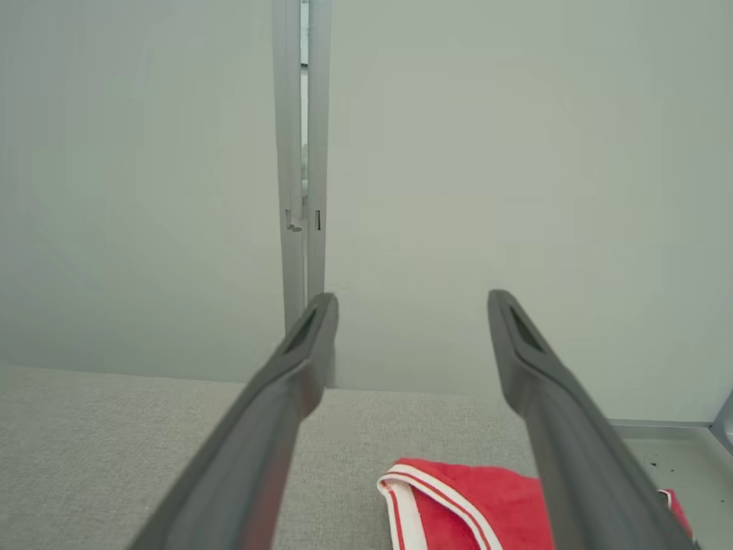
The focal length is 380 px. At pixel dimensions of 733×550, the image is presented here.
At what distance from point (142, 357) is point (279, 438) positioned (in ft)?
2.75

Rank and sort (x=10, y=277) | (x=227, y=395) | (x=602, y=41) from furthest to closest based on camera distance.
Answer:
(x=10, y=277)
(x=602, y=41)
(x=227, y=395)

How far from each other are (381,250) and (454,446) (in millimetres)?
383

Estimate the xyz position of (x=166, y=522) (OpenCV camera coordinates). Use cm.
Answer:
(-2.8, 3.5, 5.5)

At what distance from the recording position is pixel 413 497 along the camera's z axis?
0.28m

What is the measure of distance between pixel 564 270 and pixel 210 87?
0.69 meters

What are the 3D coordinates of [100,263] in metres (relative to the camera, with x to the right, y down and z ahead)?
(-0.478, -0.020, 0.706)

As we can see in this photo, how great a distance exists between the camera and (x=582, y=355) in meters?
0.77

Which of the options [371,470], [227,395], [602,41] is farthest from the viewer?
[602,41]

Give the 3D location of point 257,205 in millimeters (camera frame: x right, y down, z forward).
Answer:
(-185, -121, 660)

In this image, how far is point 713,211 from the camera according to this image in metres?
0.64

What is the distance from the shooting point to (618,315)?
72.5 centimetres

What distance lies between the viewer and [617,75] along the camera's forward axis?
56.2 centimetres

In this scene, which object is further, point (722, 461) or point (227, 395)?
point (722, 461)

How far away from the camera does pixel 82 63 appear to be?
0.58m

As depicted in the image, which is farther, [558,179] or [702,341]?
[702,341]

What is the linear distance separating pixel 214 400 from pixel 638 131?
76.1cm

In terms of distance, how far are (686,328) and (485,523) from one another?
77.5 cm

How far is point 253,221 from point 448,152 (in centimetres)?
35.8

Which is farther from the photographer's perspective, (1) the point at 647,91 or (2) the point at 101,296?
(2) the point at 101,296

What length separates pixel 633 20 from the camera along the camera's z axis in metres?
0.53

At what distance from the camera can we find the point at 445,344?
76.2cm

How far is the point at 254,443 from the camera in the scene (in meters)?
0.07
